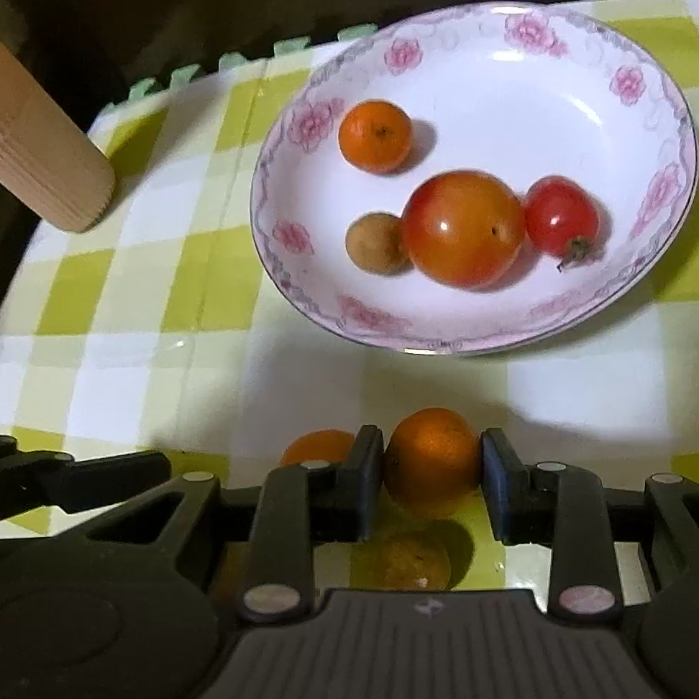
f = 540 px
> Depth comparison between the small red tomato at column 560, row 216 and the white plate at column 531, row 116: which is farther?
Probably the white plate.
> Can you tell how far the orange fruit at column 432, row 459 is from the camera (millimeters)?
Approximately 131 mm.
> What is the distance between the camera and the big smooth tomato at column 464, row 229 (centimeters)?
Close to 17.8 cm.
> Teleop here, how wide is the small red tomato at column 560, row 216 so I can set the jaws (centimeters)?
Approximately 2.7 cm.
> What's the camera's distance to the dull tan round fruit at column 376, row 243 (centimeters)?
It's roughly 20.0 cm from the lens.
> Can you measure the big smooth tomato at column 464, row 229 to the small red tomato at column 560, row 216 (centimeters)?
That's roughly 3.5 cm.
